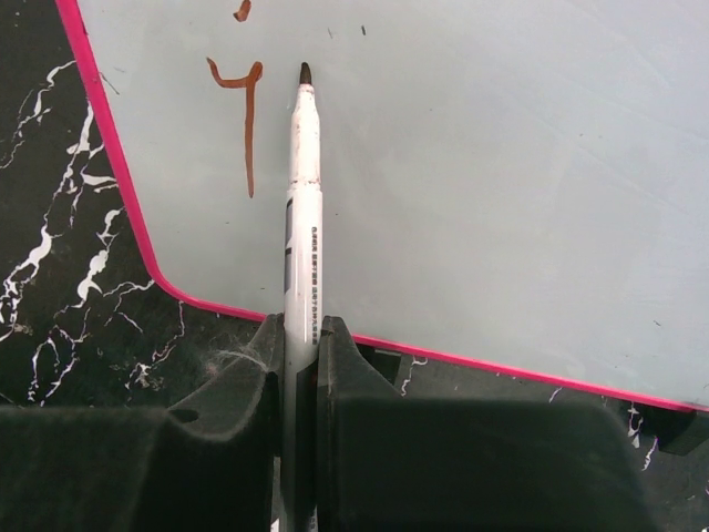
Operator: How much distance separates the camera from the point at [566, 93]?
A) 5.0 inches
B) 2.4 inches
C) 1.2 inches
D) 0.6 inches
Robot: A)
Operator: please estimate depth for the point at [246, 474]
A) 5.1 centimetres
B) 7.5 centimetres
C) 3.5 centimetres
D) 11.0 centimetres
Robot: A)
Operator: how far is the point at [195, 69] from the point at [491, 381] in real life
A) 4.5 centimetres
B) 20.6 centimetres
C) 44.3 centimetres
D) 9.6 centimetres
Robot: B)
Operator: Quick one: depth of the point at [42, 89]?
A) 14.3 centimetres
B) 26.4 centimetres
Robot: B)
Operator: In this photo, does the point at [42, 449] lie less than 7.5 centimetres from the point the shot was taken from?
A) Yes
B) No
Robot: A)
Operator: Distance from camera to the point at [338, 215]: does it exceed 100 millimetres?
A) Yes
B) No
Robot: A)
